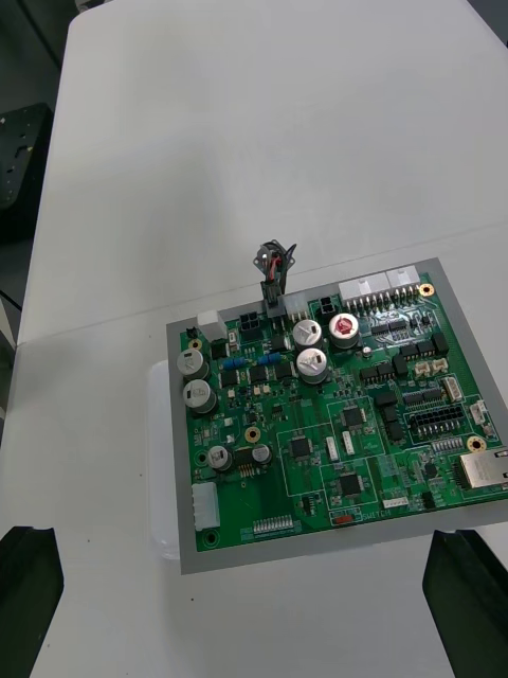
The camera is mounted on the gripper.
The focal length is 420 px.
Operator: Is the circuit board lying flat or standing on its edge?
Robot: The circuit board is lying flat.
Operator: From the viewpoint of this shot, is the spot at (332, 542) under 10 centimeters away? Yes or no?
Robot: no
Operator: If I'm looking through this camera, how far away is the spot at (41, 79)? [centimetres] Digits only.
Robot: 240.2
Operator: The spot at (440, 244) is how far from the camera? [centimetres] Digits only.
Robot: 44.6
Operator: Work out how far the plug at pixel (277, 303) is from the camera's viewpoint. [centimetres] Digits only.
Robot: 27.4
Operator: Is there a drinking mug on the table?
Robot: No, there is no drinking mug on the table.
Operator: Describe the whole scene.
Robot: A green circuit board with a grey border sits on a white table. It is covered with round capacitors, black chips and connectors, and a small bundle of wires is attached along its far edge. Two dark gripper fingers show at the bottom corners of the photo.
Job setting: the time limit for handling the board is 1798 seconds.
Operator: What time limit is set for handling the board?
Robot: The time limit is 1798 seconds.
